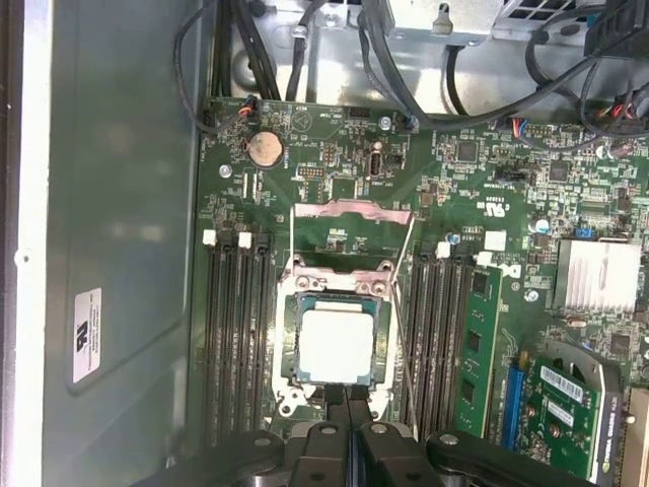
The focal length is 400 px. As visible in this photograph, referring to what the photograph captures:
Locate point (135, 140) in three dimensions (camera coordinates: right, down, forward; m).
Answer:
(-0.077, -0.044, 0.164)

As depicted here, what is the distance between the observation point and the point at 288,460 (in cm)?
10.4

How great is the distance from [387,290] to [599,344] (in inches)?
5.61

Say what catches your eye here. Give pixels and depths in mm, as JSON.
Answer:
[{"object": "green motherboard", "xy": [335, 152], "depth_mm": 245}, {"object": "green memory stick", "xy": [479, 336], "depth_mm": 230}, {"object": "cpu cover", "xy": [352, 210], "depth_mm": 245}, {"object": "finned heatsink", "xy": [600, 275], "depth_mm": 242}, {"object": "coin battery", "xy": [266, 147], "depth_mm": 238}]

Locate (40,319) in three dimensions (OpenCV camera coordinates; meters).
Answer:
(-0.070, 0.018, 0.099)

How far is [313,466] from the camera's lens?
0.300 feet

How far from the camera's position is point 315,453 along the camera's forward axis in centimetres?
9.8

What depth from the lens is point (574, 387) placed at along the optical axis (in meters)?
0.198

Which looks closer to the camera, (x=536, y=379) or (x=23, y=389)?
(x=23, y=389)

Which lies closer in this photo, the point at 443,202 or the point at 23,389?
the point at 23,389

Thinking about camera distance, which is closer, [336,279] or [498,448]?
[498,448]

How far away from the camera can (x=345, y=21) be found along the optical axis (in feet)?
0.826

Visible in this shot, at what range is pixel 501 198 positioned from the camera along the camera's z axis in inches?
9.76

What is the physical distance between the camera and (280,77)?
0.843 feet

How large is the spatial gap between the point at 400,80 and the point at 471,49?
0.097 metres

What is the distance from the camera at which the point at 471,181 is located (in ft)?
0.810

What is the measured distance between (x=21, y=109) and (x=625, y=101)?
287mm

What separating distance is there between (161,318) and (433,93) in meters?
0.211
